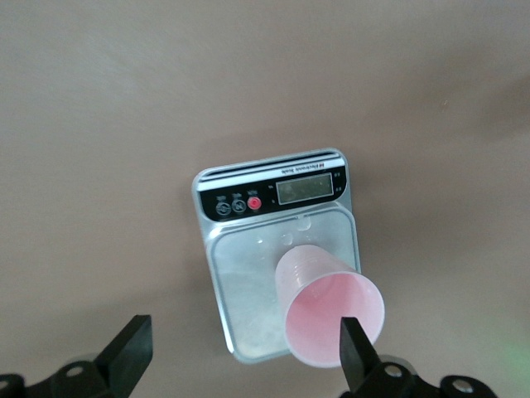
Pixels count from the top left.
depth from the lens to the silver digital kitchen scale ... 30.7 cm
